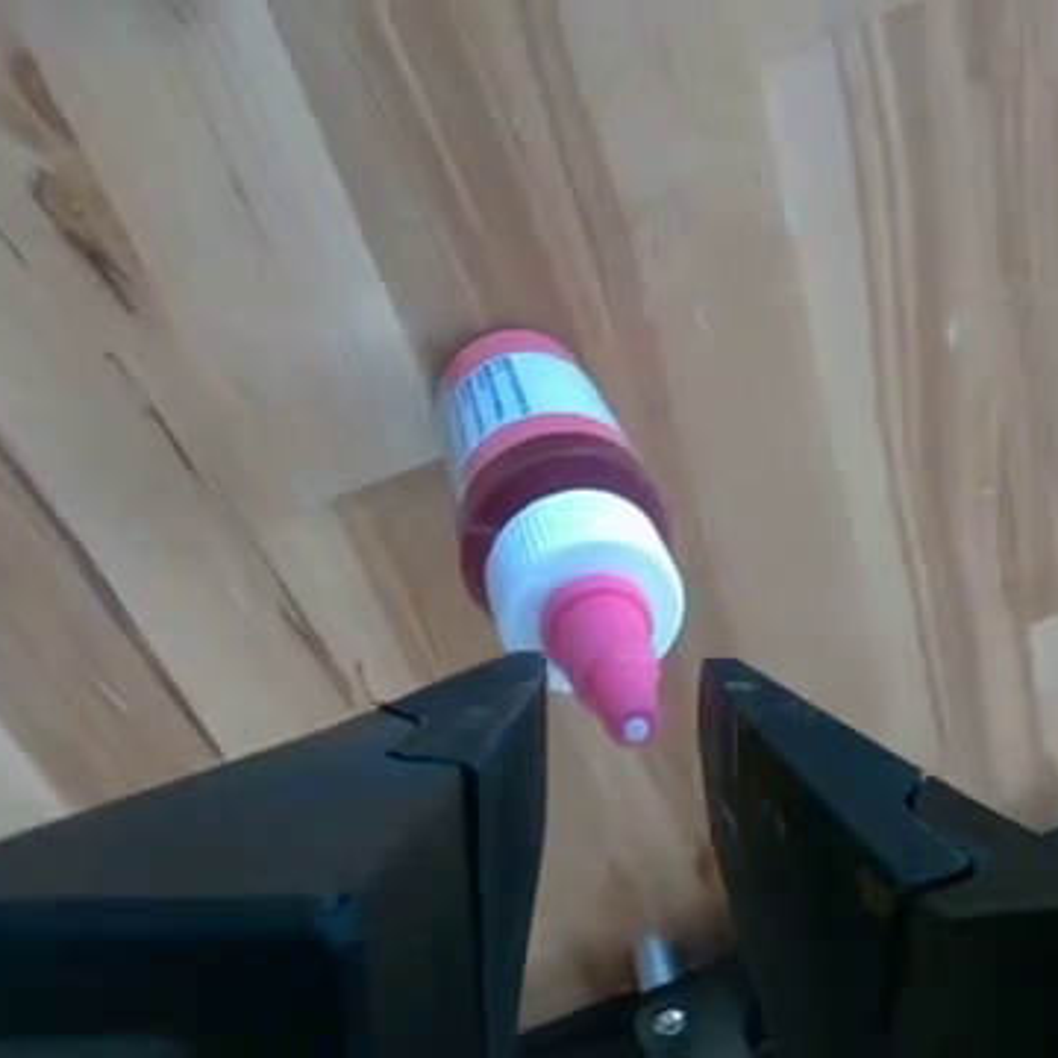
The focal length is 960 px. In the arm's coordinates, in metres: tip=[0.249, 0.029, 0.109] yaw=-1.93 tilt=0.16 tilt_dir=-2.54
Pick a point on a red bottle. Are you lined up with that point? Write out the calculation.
Red bottle: at (533, 474)
Going straight down, the gripper lands at: (619, 641)
Gap right in the picture ≈ -0.007 m
Gap up in the picture ≈ 0.008 m
Picture right, in the arm's axes = (cos(yaw), sin(yaw)) = (cos(-1.93), sin(-1.93)) = (-0.352, -0.936)
Picture up, in the arm's axes = (-sin(yaw), cos(yaw)) = (0.936, -0.352)
Move = gap right × picture right + gap up × picture up = -0.007 × (-0.352, -0.936) + 0.008 × (0.936, -0.352) = (0.010, 0.004) m
Goal = tip + move = (0.249, 0.029) + (0.010, 0.004) = (0.259, 0.033) m
Length of the move = √(0.010² + 0.004²) = 0.011 m
Lined up (within 0.02 m)? 0.011 < 0.02, so yes
